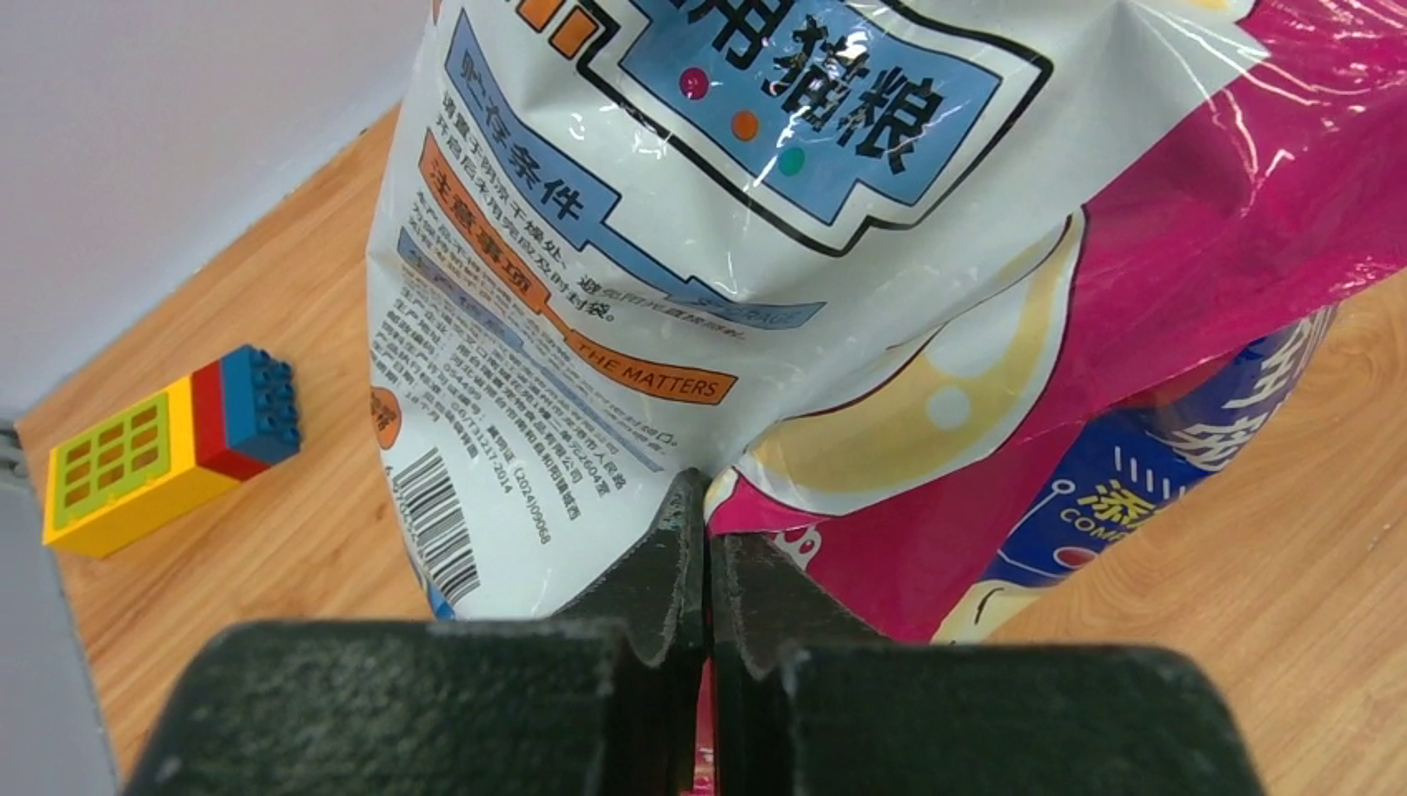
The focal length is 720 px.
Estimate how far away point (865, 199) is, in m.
0.10
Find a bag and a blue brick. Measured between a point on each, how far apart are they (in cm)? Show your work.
Bag: at (906, 261), depth ≈ 10.2 cm
Blue brick: at (261, 431), depth ≈ 38.7 cm
Difference in the image plane ≈ 27.6 cm
Depth difference = 38.7 − 10.2 = 28.5 cm
Straight-line distance = √(difference in the image plane² + depth difference²) = √(27.6² + 28.5²) = 39.7 cm
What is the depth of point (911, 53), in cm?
9.5
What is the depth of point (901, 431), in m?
0.10
